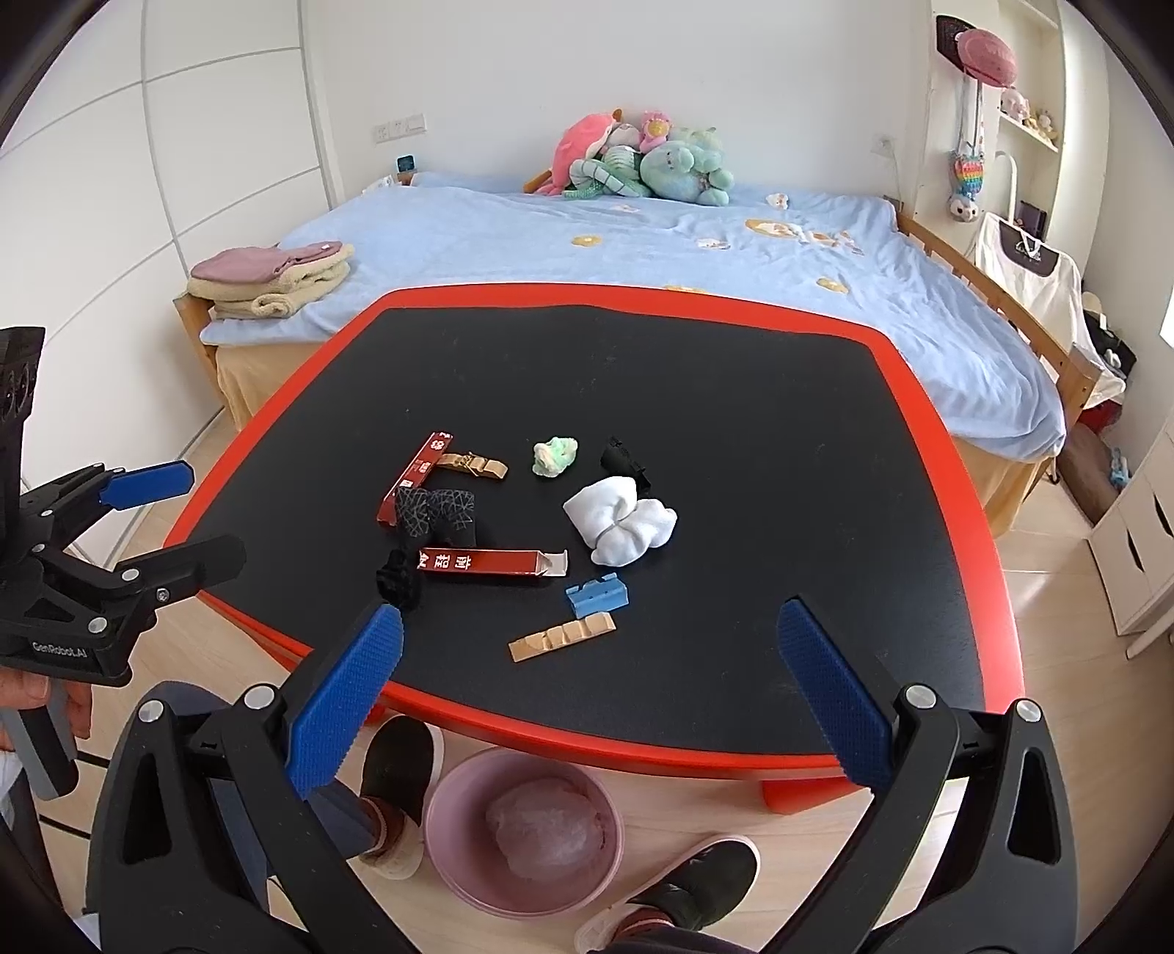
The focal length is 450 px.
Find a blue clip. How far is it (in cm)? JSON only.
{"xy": [599, 595], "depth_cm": 24.7}
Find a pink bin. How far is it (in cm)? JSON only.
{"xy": [524, 832], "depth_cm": 47.8}
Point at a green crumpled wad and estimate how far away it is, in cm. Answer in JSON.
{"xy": [555, 456], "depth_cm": 32.2}
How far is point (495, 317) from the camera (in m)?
0.51
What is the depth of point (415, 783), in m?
0.51
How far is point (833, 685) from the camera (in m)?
0.08
